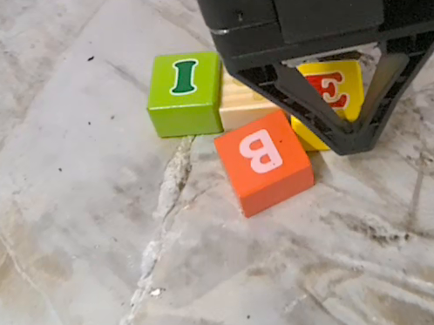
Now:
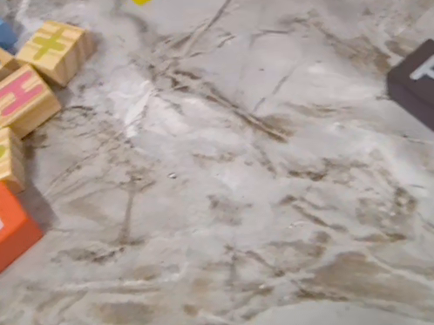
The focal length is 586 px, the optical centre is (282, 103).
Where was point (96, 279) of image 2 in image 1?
[374, 261]
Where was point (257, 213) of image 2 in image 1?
out of view
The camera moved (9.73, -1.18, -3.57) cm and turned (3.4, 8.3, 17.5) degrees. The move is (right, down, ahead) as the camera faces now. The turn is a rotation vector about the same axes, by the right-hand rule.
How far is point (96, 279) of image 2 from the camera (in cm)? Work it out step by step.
In image 1: (374, 261)
Lens distortion: small, but non-square pixels can throw off triangulation
Depth by eye: about 24.5 cm
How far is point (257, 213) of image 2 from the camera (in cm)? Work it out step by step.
In image 1: out of view, so can't triangulate
Depth by eye: about 24.9 cm
